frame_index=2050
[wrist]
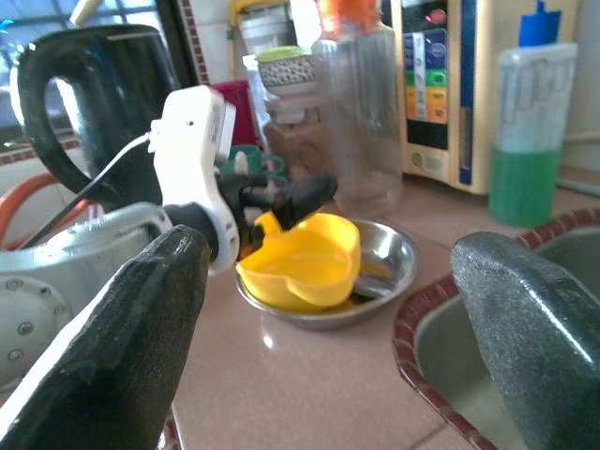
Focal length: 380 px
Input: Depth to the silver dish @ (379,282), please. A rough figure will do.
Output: Roughly 320 millimetres.
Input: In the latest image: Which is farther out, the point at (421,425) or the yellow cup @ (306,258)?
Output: The yellow cup @ (306,258).
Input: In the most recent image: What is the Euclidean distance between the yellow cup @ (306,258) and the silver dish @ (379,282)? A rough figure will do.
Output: Roughly 67 millimetres.
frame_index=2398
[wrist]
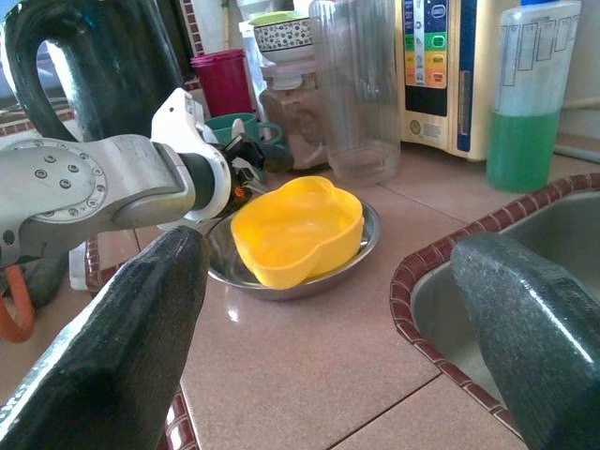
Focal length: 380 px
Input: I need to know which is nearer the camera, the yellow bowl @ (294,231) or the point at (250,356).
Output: The point at (250,356).
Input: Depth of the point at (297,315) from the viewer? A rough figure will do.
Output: Roughly 293 millimetres.
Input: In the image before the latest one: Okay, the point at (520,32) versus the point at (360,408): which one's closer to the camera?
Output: The point at (360,408).
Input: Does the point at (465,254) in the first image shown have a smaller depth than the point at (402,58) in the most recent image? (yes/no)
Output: Yes.
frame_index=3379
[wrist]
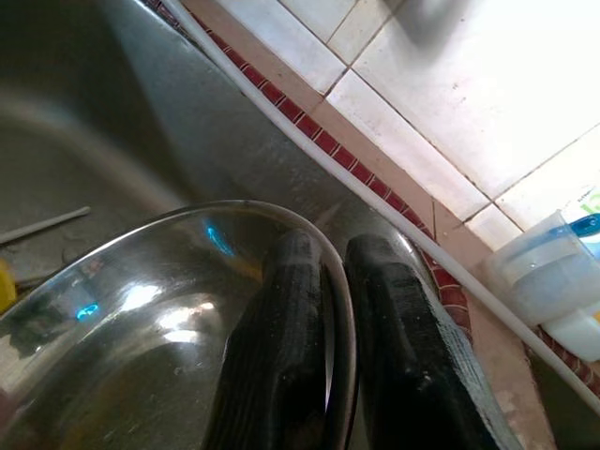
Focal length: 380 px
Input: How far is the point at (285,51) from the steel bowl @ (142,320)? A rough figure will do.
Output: Roughly 280 millimetres.
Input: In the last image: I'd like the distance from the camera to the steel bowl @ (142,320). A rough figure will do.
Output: Roughly 181 millimetres.
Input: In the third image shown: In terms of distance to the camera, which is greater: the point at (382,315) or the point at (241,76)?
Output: The point at (241,76).
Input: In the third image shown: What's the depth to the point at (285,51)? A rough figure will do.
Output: Roughly 356 millimetres.
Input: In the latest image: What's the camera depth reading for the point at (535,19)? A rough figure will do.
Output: Roughly 300 millimetres.
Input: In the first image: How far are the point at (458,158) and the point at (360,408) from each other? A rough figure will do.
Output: Roughly 311 millimetres.
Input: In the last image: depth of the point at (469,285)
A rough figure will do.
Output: Roughly 291 millimetres.
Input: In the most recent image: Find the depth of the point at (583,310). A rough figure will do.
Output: Roughly 324 millimetres.
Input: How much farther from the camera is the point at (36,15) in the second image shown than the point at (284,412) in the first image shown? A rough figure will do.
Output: 141 millimetres.
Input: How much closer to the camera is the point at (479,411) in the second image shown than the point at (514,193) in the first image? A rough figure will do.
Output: 179 millimetres.
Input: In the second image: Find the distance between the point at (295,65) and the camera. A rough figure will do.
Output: Roughly 473 millimetres.
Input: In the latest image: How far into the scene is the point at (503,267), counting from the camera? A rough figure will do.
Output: Roughly 302 millimetres.
